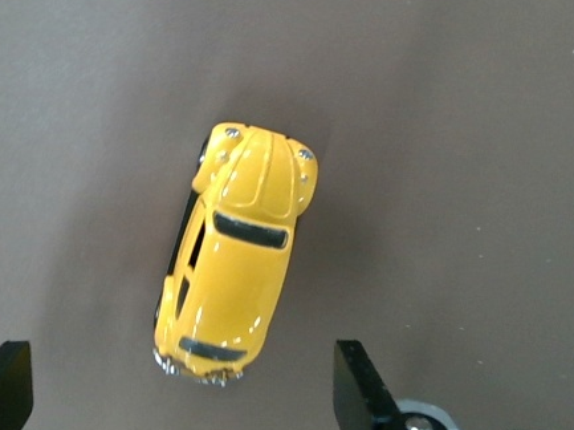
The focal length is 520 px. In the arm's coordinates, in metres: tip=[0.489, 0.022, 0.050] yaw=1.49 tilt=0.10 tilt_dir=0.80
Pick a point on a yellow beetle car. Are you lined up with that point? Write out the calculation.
Yellow beetle car: pixel (235, 254)
Spot straight below the gripper: (182, 305)
Offset right in the image ≈ 0.020 m
Offset up in the image ≈ 0.021 m
Image right, in the arm's axes = (cos(yaw), sin(yaw)) = (cos(1.49), sin(1.49)) = (0.081, 0.997)
Image up, in the arm's axes = (-sin(yaw), cos(yaw)) = (-0.997, 0.081)
Move = offset right × image right + offset up × image up = 0.020 × (0.081, 0.997) + 0.021 × (-0.997, 0.081) = (-0.019, 0.022) m
Goal = tip + move = (0.489, 0.022) + (-0.019, 0.022) = (0.470, 0.044) m
Length of the move = √((-0.019)² + 0.022²) = 0.029 m
Lined up (within 0.02 m)? 0.029 ≥ 0.02, so no
